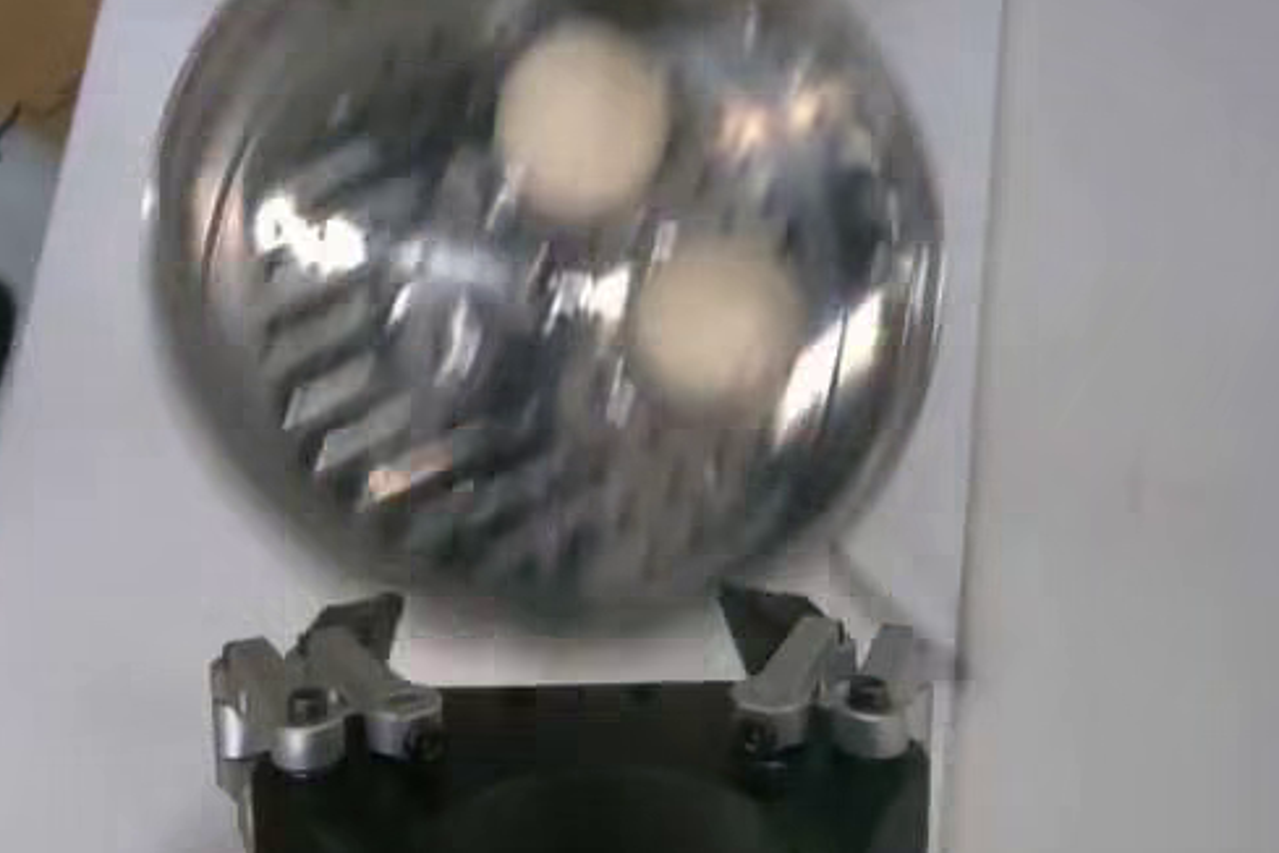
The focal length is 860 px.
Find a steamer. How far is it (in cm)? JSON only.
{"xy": [354, 422], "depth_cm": 36.8}
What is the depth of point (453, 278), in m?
0.38
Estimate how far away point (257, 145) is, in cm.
36.8
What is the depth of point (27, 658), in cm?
47.5
